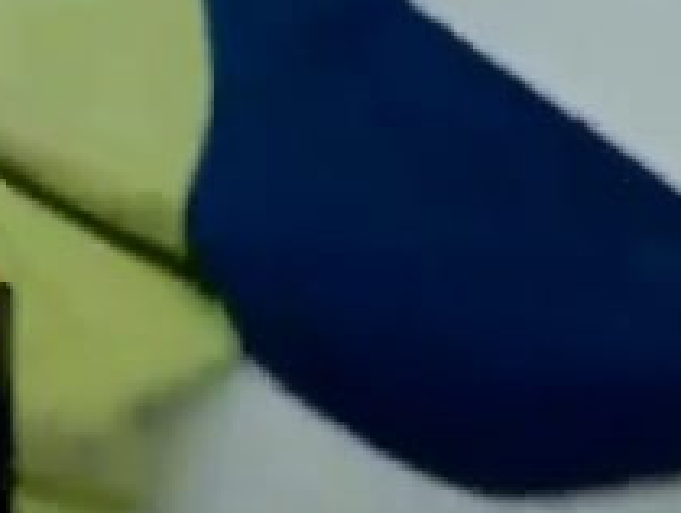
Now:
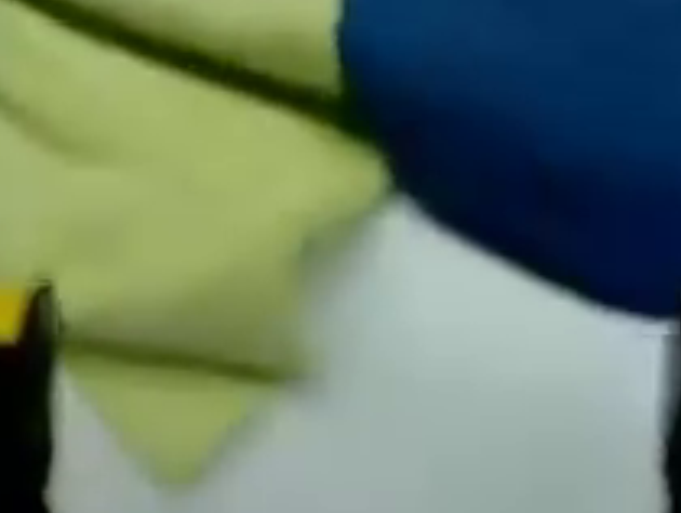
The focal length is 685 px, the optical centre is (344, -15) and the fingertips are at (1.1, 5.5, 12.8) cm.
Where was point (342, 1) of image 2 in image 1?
[201, 158]
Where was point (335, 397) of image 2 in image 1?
out of view
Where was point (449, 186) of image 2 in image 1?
[291, 355]
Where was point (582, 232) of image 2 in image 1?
[418, 407]
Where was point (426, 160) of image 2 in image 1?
[269, 328]
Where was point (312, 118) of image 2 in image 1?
[174, 276]
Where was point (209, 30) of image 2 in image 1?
[82, 181]
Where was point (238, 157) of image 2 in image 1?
[104, 309]
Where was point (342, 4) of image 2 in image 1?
[200, 162]
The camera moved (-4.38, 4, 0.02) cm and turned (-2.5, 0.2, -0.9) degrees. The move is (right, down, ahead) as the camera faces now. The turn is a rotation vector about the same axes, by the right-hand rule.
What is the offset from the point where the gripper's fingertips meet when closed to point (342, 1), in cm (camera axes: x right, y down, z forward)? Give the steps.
In image 1: (201, 158)
Lens distortion: small
With the camera's turn undone = (201, 158) rotated by (2.5, -0.2, 0.9) degrees = (197, 124)
Parallax in x = 197 - 342 = -145 px
Pixels from centre = 197 - 344 = -147 px
Depth = (focal length * move right - pixels from centre * move ahead) / parallax = (685 * (-4.38) - (-147) * 0.02) / (-145) = (-3000.3 - (-2.94)) / (-145) = -2997.36 / (-145) = 20.7 cm
Right of the camera = (x - centre x) * depth / focal length = (342 - 344) * 20.7 / 685 = -0.1 cm
Down from the camera = (y - centre y) * depth / focal length = (1 - (-15)) * 20.7 / 685 = 0.5 cm
From the fingertips = (right, down, depth) - fingertips = (-0.1, 0.5, 20.7) - (1.1, 5.5, 12.8) = (-1.2, -5.0, 7.9) cm
Between the fingers? no
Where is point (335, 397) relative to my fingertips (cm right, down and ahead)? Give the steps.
In image 1: out of view, so can't triangulate
Estimated depth ≈ 13.8 cm
Right of the camera ≈ -0.2 cm
Down from the camera ≈ 9.5 cm
From the fingertips = (right, down, depth) - fingertips = (-0.2, 9.5, 13.8) - (1.1, 5.5, 12.8) = (-1.3, 4.0, 1.0) cm
Between the fingers? no
